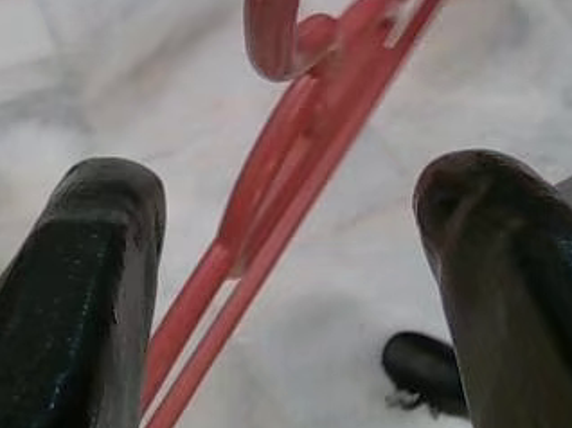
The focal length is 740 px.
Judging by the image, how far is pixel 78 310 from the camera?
0.063m

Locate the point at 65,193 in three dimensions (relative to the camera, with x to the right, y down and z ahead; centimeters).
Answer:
(-2.6, -0.3, 8.4)

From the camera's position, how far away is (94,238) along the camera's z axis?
71 mm

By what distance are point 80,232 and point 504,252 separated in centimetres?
4.4

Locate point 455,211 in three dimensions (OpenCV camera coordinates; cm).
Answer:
(2.2, -0.1, 9.4)

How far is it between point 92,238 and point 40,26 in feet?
3.066

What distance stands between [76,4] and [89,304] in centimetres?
94.9

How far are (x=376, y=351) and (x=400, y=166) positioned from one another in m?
0.223

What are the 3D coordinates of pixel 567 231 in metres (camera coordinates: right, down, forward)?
(0.029, 0.002, 0.075)

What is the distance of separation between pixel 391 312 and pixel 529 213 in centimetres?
76.0

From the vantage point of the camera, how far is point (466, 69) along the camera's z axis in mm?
926

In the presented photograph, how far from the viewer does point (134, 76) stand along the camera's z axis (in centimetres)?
90.5

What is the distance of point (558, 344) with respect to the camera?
67mm

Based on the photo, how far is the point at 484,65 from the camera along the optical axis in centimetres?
92.8

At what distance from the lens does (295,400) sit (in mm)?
793

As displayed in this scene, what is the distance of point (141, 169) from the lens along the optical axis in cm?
9.5

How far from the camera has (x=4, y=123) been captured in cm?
88.1
